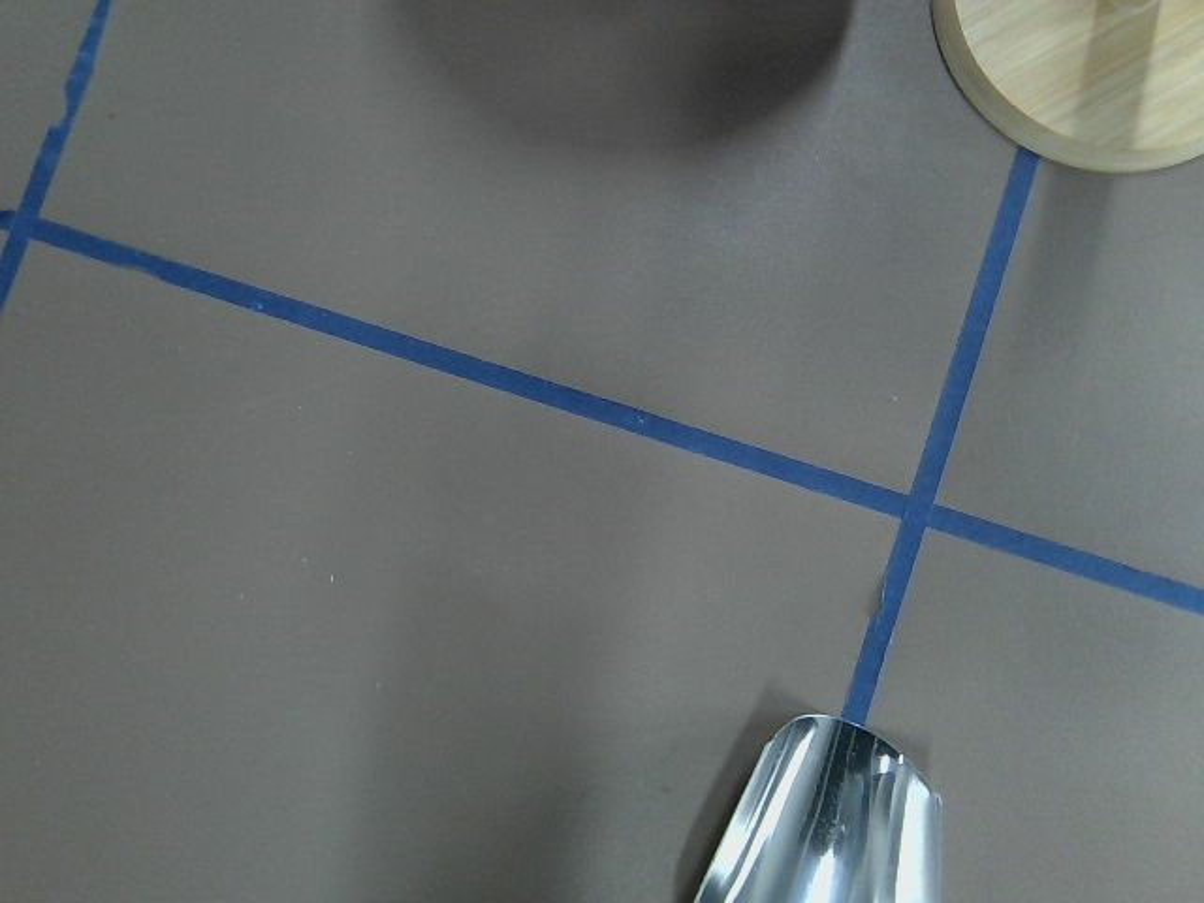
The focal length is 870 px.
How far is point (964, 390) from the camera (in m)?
0.356
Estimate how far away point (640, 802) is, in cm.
34.8
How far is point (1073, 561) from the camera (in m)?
0.349
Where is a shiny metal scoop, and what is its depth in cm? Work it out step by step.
Pixel: (838, 817)
Opposite edges: (736, 808), (939, 808)
Apparent span = 939 − 736 = 203 px
True span ≈ 7.9 cm
Distance from the camera = focal length × true span ÷ apparent span = 870 × 7.9 ÷ 203 = 33.9 cm
